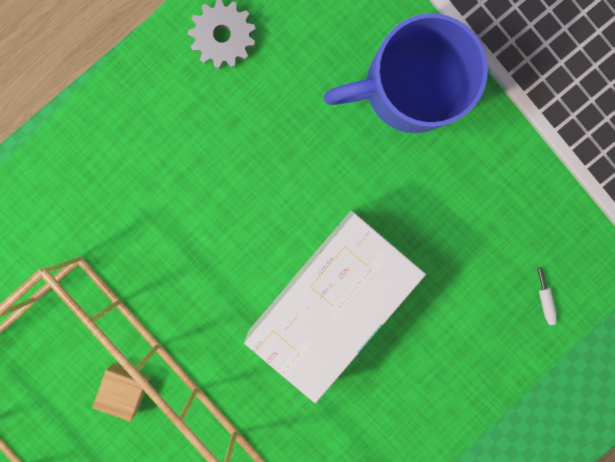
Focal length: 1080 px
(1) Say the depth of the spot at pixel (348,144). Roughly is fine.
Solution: 863 mm
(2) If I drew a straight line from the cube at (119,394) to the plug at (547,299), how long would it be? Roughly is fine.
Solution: 346 mm
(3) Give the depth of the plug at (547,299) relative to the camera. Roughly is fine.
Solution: 860 mm
